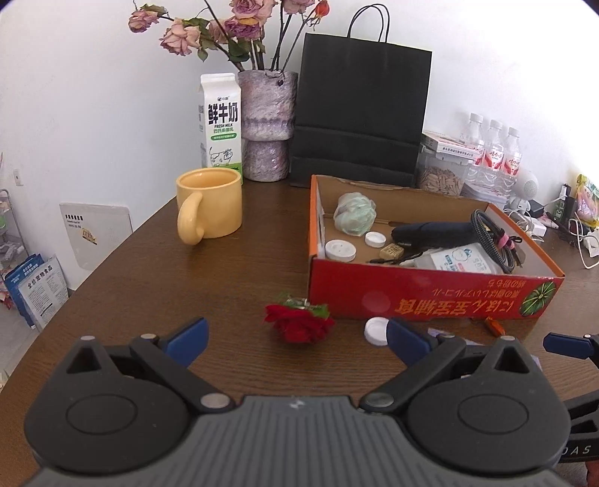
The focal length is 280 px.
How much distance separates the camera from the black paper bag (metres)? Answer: 0.47 metres.
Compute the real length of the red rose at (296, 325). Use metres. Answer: 0.05 metres.
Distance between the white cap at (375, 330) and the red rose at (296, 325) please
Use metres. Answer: 0.08 metres.
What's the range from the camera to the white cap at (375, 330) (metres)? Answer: 0.25 metres.
